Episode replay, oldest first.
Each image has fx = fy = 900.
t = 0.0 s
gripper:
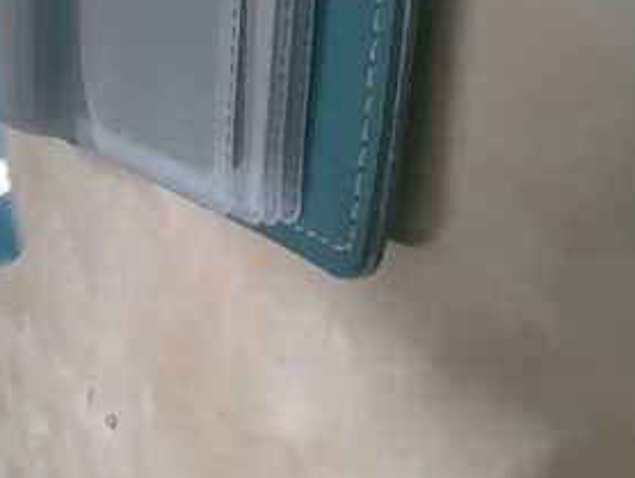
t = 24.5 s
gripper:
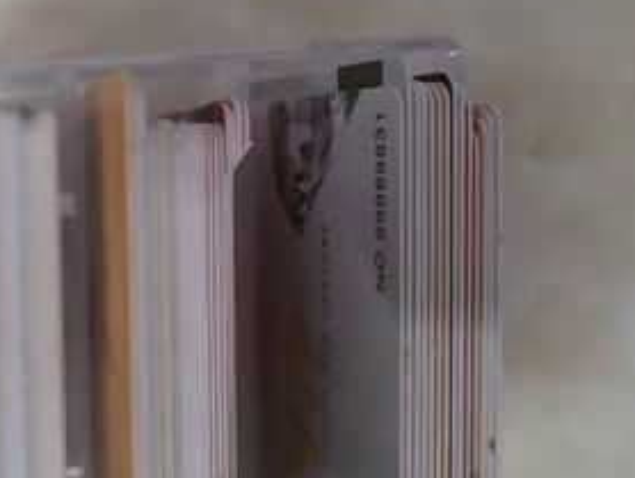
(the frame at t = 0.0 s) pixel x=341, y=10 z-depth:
0.10 metres.
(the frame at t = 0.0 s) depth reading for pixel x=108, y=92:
0.14 metres.
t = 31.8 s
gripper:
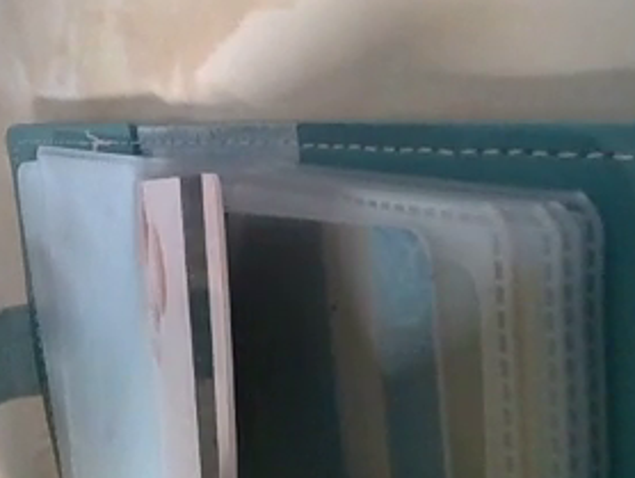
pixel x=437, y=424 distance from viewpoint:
0.10 metres.
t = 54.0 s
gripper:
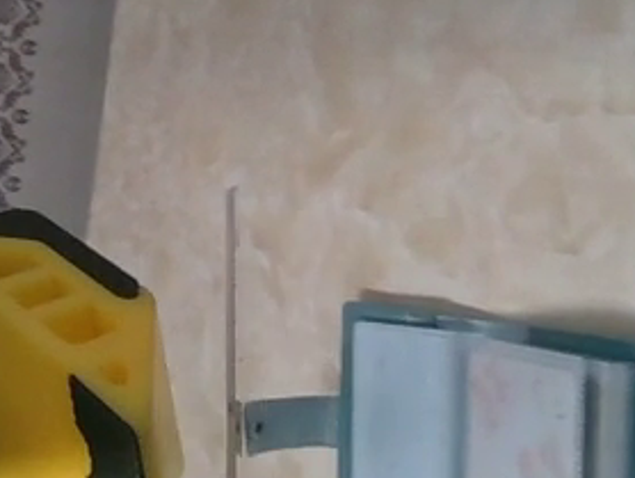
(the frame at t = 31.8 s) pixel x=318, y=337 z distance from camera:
0.11 metres.
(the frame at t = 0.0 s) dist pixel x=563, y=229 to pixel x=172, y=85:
0.05 metres.
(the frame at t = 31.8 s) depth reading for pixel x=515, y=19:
0.09 metres.
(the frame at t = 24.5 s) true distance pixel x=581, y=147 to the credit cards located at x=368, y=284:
0.08 metres.
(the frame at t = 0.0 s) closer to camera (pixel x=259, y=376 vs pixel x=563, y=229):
Pixel x=563, y=229.
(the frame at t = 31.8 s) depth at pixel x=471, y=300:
0.09 metres.
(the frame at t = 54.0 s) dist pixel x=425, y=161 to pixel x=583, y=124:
0.08 metres.
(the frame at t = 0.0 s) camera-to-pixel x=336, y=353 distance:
0.12 metres.
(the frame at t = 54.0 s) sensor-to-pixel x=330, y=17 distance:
0.41 metres.
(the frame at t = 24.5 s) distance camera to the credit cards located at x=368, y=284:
0.13 metres.
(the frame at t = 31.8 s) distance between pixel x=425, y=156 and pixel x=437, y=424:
0.03 metres.
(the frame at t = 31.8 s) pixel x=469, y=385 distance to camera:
0.09 metres.
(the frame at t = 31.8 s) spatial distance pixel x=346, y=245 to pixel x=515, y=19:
0.03 metres.
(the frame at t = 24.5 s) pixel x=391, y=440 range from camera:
0.12 metres.
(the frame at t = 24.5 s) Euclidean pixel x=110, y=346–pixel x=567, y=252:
0.10 metres.
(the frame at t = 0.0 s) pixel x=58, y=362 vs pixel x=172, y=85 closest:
Pixel x=172, y=85.
